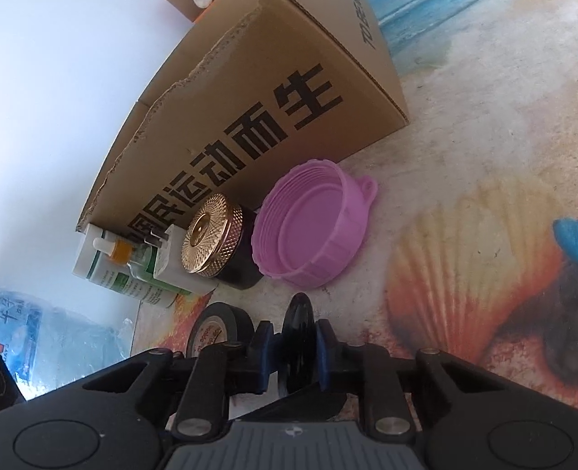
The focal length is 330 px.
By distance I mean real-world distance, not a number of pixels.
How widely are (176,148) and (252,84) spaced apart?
0.070 meters

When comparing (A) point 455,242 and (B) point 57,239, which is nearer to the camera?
(A) point 455,242

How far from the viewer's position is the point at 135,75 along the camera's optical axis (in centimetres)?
104.0

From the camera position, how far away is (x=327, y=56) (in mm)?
143

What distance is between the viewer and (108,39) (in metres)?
0.980

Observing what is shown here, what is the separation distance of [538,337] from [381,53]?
0.625ft

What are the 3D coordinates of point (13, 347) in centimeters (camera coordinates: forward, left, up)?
(41.4, 47.3, -18.7)

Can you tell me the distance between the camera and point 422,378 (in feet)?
0.251

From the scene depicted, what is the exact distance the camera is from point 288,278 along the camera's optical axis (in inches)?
6.75

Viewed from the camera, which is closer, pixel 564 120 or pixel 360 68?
pixel 564 120

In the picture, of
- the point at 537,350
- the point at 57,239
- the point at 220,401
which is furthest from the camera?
the point at 57,239

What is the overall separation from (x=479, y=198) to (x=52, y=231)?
93.4 cm

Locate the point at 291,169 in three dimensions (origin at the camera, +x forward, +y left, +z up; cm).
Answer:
(21.8, -0.1, 4.3)

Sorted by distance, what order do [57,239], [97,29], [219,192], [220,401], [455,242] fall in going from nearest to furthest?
1. [220,401]
2. [455,242]
3. [219,192]
4. [57,239]
5. [97,29]

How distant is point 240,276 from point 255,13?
0.511ft

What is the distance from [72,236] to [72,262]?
7.3 centimetres

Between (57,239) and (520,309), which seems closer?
(520,309)

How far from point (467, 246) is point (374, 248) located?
0.049 m

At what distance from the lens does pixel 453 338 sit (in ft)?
0.385

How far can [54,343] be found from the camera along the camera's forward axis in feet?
1.578

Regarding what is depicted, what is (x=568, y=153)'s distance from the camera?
103 millimetres

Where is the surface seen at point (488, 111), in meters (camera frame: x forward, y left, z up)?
(0.142, -0.100, 0.064)

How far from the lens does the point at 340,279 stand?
6.83 inches
